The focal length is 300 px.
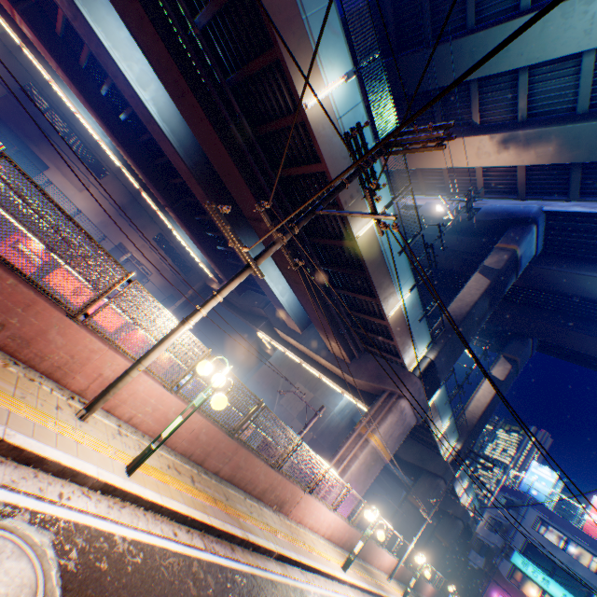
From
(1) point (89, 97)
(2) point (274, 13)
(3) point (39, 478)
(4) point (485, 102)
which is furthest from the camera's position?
(1) point (89, 97)

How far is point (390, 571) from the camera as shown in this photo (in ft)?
57.9

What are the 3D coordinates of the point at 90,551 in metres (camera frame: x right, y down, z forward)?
(-2.47, 3.01, 3.55)

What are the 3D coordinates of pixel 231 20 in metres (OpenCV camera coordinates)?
(-2.07, -8.61, 9.27)

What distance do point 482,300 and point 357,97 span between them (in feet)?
52.9

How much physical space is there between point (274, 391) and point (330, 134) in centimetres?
2973

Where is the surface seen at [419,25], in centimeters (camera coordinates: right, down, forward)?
(759, -1714, 1875)

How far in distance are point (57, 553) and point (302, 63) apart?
11.7 metres

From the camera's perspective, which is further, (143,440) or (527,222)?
(527,222)

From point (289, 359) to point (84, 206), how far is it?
33.8 m

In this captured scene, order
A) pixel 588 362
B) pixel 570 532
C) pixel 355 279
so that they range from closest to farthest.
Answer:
pixel 355 279, pixel 588 362, pixel 570 532

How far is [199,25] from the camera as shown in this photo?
31.9 ft

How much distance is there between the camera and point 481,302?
66.7 ft

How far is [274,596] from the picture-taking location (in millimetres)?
6137

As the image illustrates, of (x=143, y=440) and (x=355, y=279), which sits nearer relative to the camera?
(x=143, y=440)

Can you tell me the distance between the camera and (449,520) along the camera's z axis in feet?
111

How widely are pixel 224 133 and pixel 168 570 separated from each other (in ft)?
41.0

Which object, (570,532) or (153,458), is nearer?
(153,458)

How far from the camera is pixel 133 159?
2367 centimetres

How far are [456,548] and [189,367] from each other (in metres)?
79.4

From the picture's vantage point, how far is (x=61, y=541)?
3.35m

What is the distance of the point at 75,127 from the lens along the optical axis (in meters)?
36.9

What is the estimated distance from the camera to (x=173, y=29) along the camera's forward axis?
380 inches
